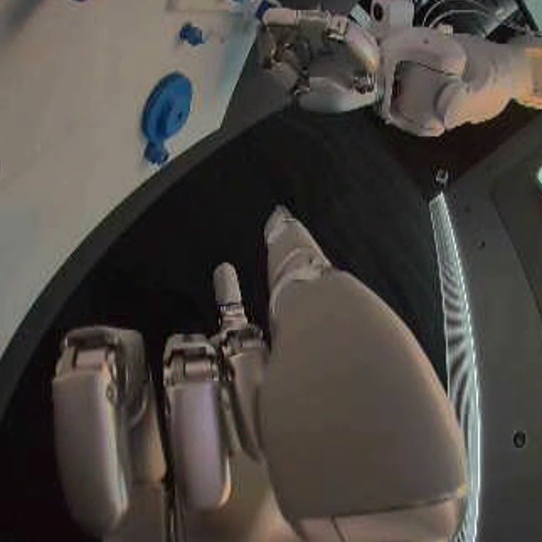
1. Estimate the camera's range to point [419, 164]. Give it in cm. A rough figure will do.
Around 220 centimeters.
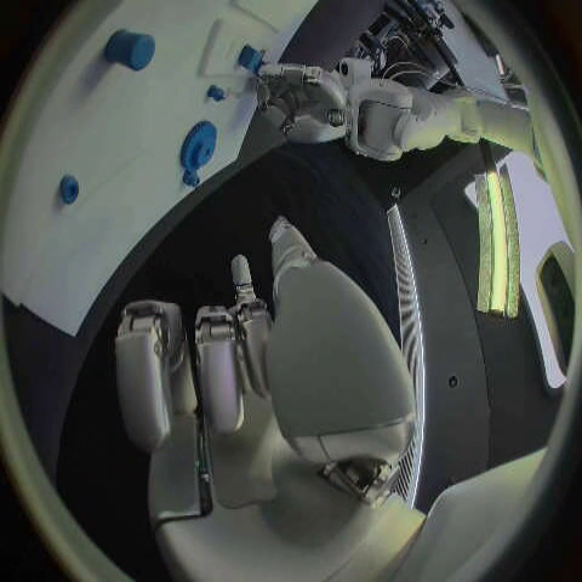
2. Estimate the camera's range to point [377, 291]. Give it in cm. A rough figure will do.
Around 134 centimeters.
